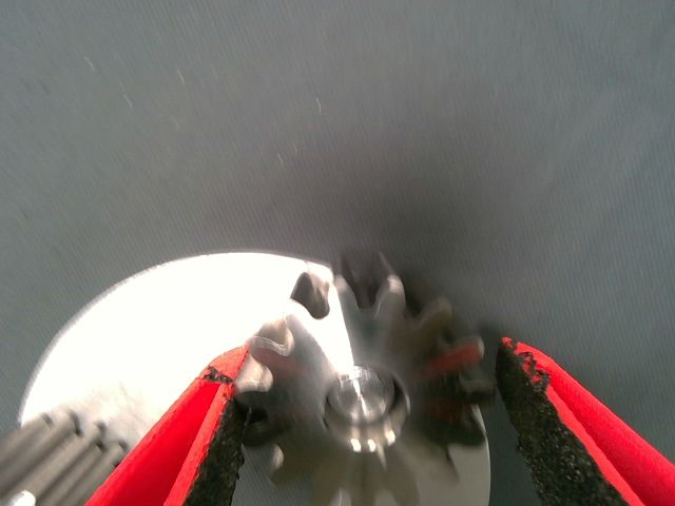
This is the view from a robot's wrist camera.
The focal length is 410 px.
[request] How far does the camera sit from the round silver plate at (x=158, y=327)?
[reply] That's 4.0 in.
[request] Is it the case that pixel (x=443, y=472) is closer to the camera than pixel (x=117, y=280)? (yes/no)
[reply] yes
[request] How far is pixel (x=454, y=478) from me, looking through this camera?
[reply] Its depth is about 3.2 in.
